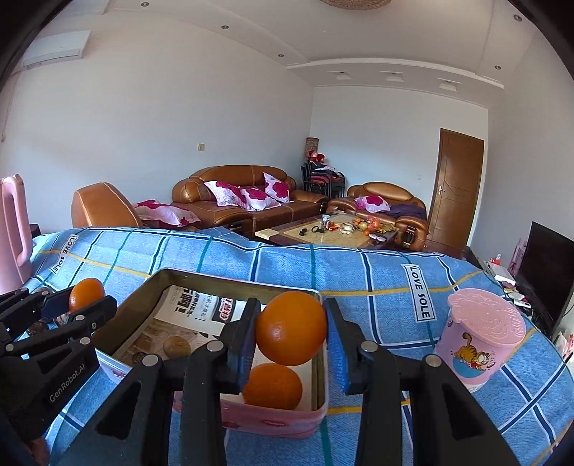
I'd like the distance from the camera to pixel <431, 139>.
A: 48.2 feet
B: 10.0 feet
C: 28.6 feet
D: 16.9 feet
B: 10.0 feet

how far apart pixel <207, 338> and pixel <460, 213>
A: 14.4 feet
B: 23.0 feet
A: 14.4 feet

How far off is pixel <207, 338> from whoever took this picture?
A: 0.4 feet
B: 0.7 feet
B: 0.7 feet

